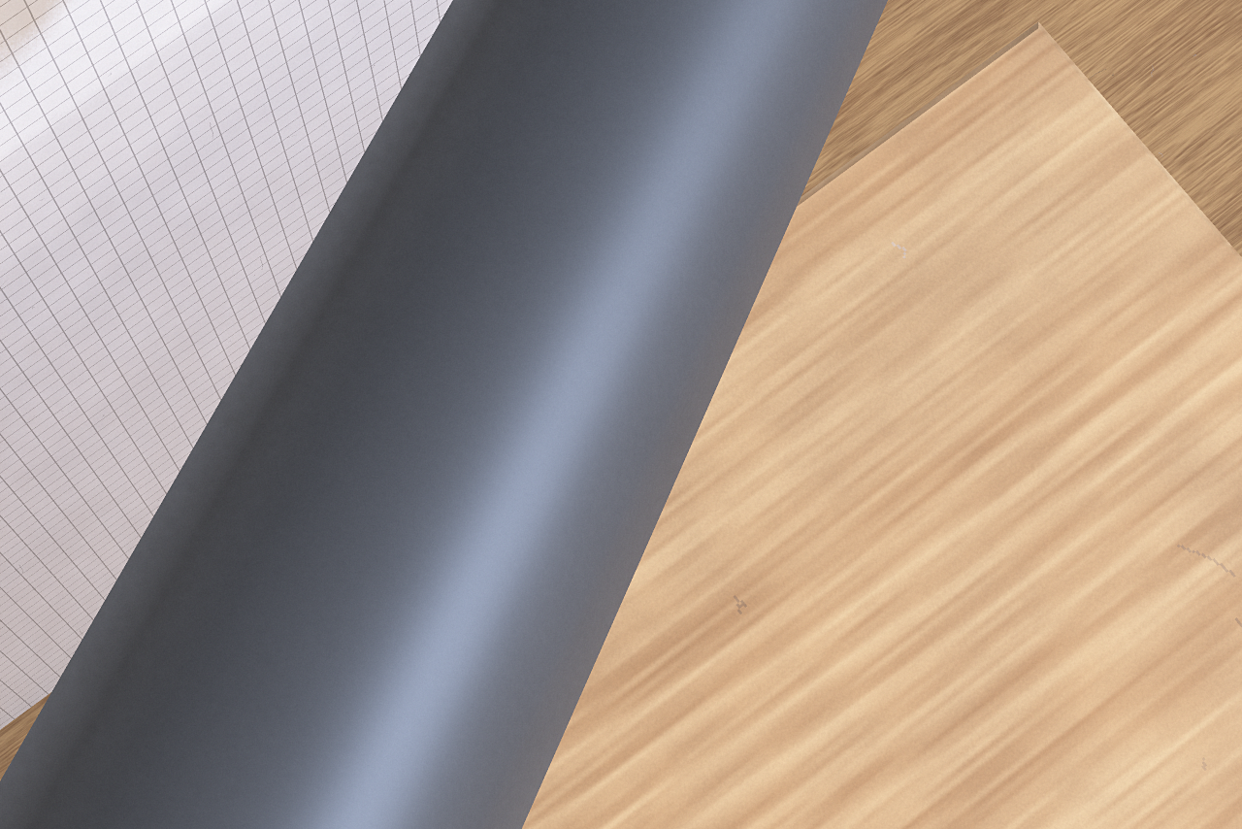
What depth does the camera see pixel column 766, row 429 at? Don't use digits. Seven hundred eighty-nine millimetres
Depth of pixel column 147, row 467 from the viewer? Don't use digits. One thousand three hundred seventeen millimetres
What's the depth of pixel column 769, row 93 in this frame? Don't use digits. Three hundred seventy-one millimetres
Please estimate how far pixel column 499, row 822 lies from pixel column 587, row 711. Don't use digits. Four hundred fifty-six millimetres
